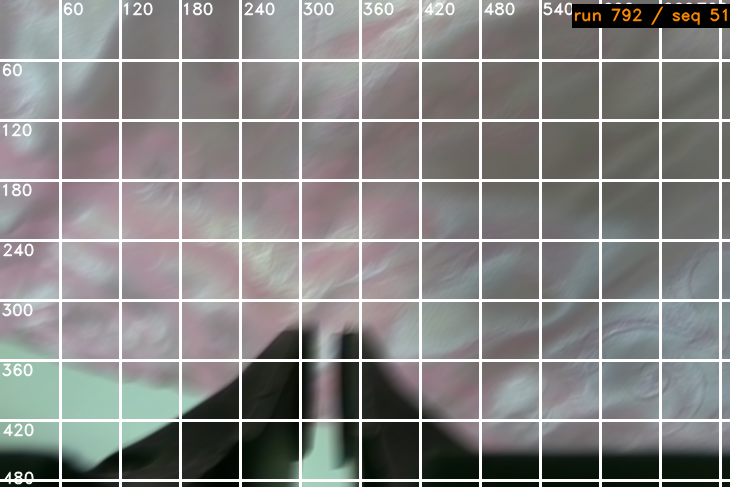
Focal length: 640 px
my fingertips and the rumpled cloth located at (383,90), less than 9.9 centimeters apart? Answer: Yes
